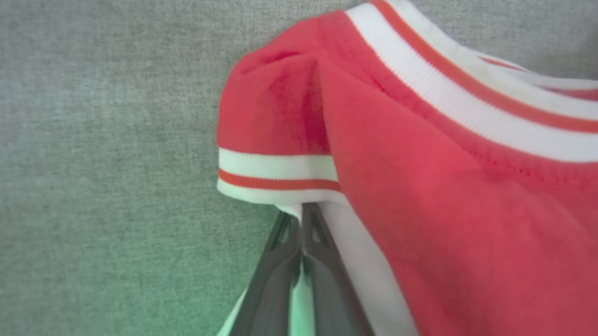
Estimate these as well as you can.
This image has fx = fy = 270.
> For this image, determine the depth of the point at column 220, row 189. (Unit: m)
Its depth is about 0.094 meters.
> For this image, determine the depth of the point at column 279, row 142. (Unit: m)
Its depth is about 0.093 meters.
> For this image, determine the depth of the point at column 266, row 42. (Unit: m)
Its depth is about 0.102 meters.
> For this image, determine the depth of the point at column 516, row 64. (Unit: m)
Its depth is about 0.113 meters.
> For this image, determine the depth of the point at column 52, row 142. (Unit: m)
Its depth is about 0.096 meters.
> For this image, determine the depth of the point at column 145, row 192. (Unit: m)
Its depth is about 0.100 meters.
